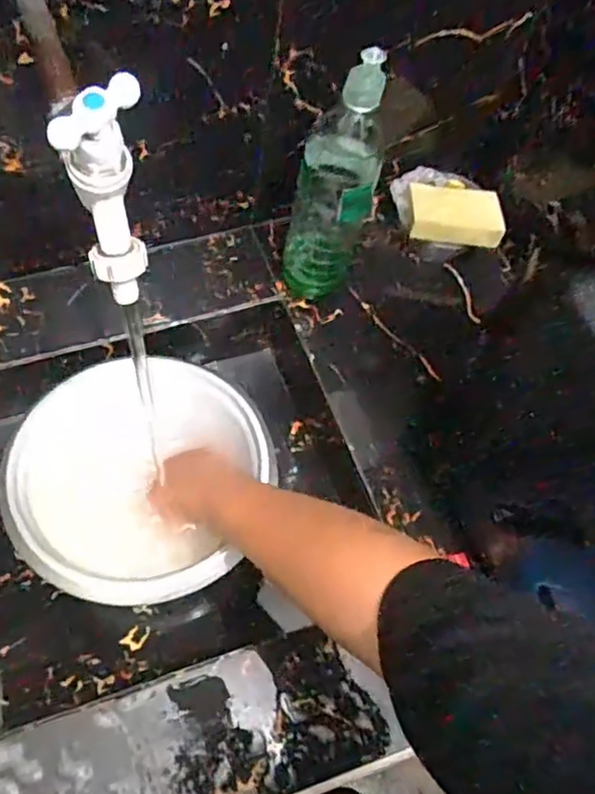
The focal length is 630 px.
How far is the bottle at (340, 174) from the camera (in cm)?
61.9
